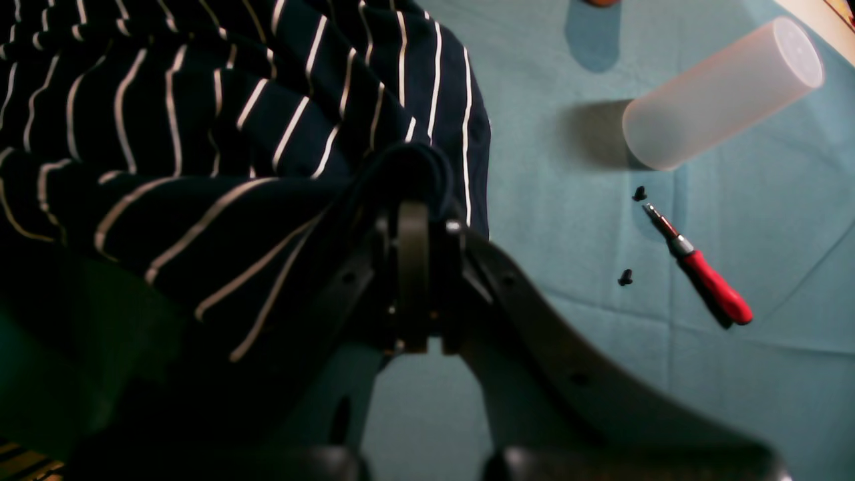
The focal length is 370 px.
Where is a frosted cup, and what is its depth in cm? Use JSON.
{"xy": [720, 93], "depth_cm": 29.6}
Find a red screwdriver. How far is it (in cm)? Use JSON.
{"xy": [701, 267], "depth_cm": 35.8}
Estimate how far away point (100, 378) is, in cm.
21.1
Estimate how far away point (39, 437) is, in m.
0.20
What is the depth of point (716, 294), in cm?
35.7
